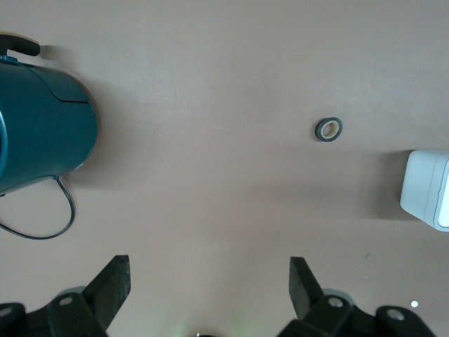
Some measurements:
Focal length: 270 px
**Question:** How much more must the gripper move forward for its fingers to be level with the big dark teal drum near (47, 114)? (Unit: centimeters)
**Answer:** Approximately 28.7 centimeters.

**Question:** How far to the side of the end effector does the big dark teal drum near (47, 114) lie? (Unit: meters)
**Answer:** 0.282 meters left, more or less.

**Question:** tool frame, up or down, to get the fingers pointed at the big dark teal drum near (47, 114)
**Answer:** It's up.

